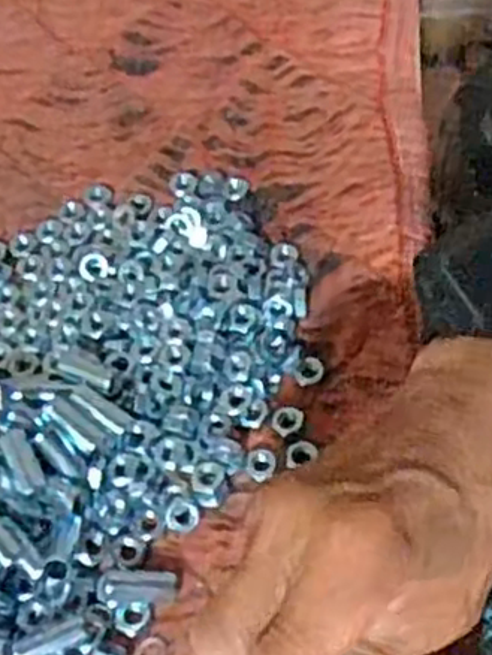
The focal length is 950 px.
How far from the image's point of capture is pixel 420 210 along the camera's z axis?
0.54 m

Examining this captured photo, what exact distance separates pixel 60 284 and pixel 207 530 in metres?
0.17

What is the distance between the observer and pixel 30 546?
1.443 ft

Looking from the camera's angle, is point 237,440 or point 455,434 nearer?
point 455,434

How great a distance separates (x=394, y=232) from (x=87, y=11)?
283 millimetres

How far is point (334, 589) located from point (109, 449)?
0.673 ft

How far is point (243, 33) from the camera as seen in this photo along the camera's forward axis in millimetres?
625

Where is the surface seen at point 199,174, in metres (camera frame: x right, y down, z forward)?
(-0.028, -0.092, 0.570)

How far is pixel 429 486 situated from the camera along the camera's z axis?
0.29 metres

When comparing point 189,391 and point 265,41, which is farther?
point 265,41

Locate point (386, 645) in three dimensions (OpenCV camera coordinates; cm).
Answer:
(4.5, 10.2, 30.6)

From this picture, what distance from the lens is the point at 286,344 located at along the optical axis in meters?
0.50

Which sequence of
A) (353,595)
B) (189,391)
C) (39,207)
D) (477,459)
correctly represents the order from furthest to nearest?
(39,207) → (189,391) → (477,459) → (353,595)

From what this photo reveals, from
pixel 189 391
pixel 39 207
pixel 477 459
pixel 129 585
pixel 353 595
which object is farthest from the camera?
pixel 39 207

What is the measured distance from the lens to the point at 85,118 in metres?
0.61

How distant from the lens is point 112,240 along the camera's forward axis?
0.55m

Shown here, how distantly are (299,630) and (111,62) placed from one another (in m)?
0.45

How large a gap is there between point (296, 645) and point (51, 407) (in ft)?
0.72

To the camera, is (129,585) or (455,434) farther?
(129,585)

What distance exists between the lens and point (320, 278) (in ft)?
1.73

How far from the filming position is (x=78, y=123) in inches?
23.86

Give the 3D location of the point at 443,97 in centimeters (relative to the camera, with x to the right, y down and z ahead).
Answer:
(25.6, -29.8, 122.5)

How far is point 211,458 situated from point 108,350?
80 millimetres
